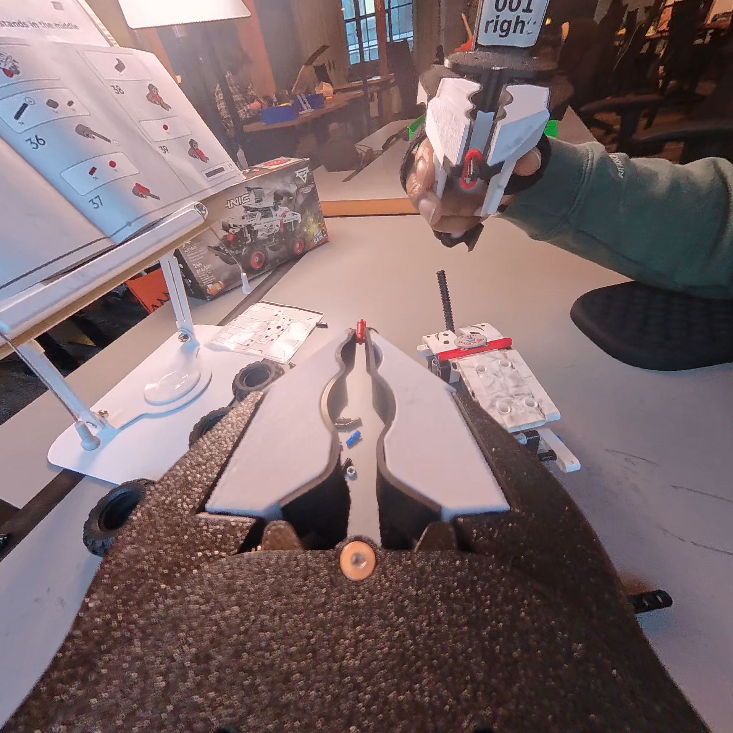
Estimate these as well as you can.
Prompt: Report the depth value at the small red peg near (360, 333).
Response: The camera is 14.1 cm from the small red peg near (360, 333).

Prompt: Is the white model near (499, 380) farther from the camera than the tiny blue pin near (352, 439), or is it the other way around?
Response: The tiny blue pin, I'd say.

